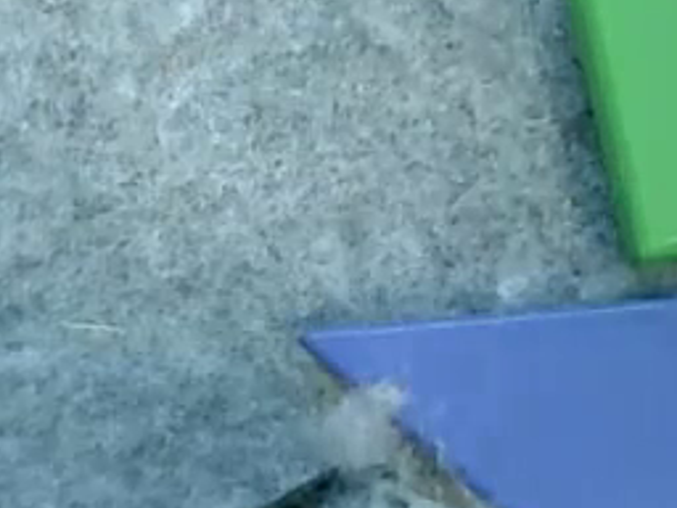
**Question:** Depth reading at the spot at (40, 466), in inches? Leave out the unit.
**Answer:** 5.6

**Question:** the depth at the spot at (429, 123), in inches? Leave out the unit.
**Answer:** 5.6

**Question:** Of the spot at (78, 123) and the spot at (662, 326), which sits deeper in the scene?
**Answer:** spot at (78, 123)

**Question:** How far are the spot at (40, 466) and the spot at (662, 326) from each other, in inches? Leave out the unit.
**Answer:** 2.9

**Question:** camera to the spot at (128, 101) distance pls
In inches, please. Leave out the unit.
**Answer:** 5.8

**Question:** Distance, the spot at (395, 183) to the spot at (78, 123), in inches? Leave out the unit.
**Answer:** 1.6

